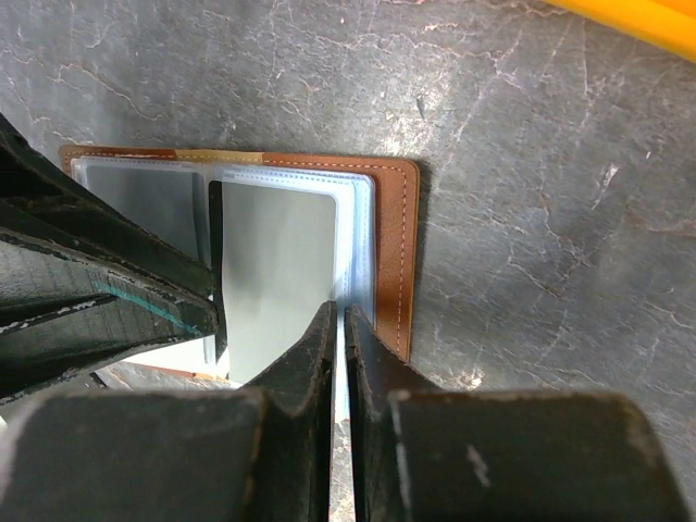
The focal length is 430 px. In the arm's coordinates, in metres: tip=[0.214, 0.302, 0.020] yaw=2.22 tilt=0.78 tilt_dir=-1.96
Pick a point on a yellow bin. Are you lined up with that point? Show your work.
Yellow bin: at (666, 22)
Where the gripper would land if lowered straight down: (353, 303)
Error right in the image ≈ 0.079 m
Error up in the image ≈ 0.077 m
Image right, in the arm's axes = (cos(yaw), sin(yaw)) = (cos(2.22), sin(2.22)) = (-0.605, 0.797)
Image up, in the arm's axes = (-sin(yaw), cos(yaw)) = (-0.797, -0.605)
Move = error right * image right + error up * image up = 0.079 * (-0.605, 0.797) + 0.077 * (-0.797, -0.605) = (-0.109, 0.016) m
Target = tip + move = (0.214, 0.302) + (-0.109, 0.016) = (0.105, 0.318) m
Distance to move = sqrt((-0.109)^2 + 0.016^2) = 0.110 m
Lined up (within 0.02 m)? 0.110 >= 0.02, so no
